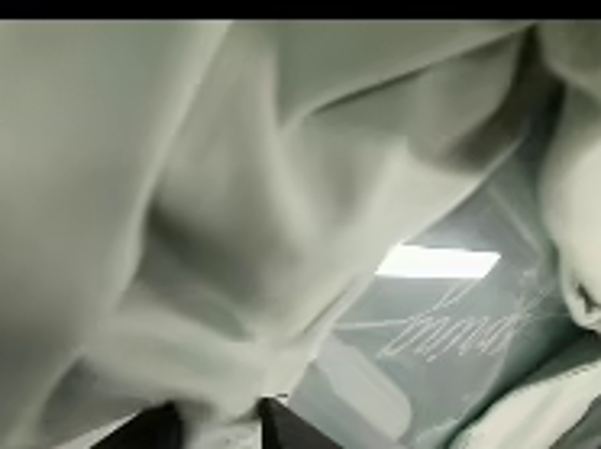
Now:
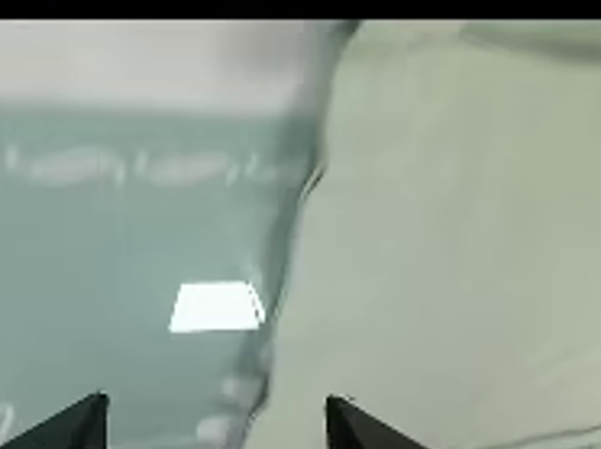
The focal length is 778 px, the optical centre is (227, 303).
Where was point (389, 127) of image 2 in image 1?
out of view
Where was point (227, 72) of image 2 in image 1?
out of view
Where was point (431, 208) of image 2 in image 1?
out of view
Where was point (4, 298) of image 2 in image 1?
out of view
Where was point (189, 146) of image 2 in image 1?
out of view
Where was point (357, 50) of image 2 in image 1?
out of view
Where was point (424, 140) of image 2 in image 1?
out of view
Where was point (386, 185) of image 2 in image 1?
out of view
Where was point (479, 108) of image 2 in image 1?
out of view
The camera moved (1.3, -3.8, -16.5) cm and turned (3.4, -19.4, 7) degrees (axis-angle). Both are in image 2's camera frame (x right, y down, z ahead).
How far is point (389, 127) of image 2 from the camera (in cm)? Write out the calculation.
Match in image 1: out of view, so can't triangulate
Depth ≈ 24.5 cm
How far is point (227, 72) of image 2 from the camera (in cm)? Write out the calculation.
Match in image 1: out of view, so can't triangulate
Depth ≈ 21.3 cm
